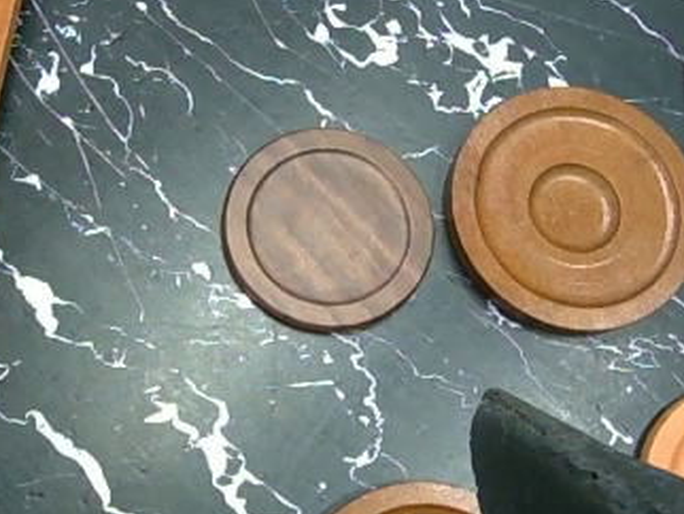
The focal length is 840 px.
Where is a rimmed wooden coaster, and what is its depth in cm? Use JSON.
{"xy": [574, 194], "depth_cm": 35.9}
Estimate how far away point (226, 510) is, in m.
0.330
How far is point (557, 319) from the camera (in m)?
0.345
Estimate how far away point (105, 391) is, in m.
0.339
